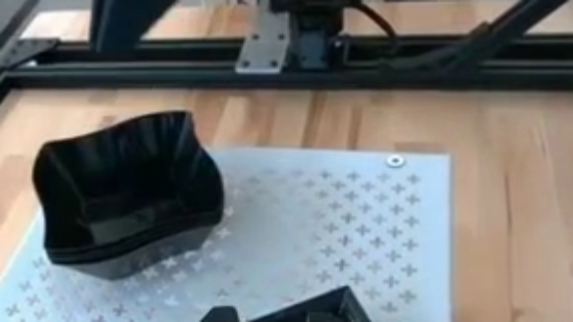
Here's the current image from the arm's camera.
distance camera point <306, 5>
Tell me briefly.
The image puts point <306, 5> at a depth of 65.8 cm.
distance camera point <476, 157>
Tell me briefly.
The image puts point <476, 157> at a depth of 60.0 cm.
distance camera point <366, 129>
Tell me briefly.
The image puts point <366, 129> at a depth of 64.2 cm.
